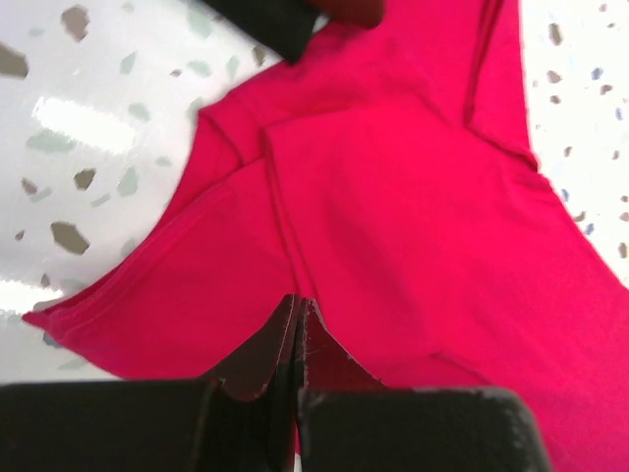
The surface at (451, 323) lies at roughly 0.324m from the camera.
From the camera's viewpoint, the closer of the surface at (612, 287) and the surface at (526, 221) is the surface at (526, 221).
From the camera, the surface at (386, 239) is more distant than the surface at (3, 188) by 0.095m.
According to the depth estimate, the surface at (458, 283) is 0.322m from the camera.
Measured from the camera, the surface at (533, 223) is 0.355m away.
